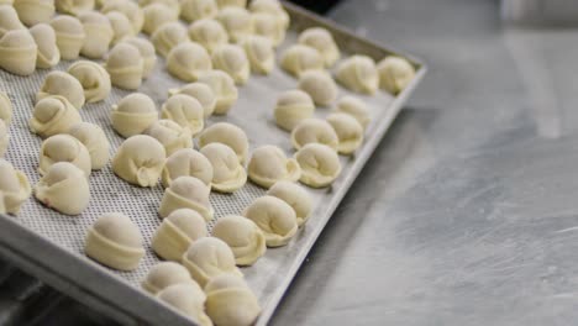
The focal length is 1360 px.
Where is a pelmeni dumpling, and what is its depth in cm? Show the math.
Location: (115, 242)
Opposite edges: (93, 225), (140, 261)
Span in the image = sqrt((140 - 93)**2 + (261 - 225)**2) = 59 px
True span ~ 3.2 cm
Distance = focal length * true span / span in the image = 1360 * 3.2 / 59 = 73.8 cm
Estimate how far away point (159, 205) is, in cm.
80.3
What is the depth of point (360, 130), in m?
0.953
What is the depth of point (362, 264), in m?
0.831
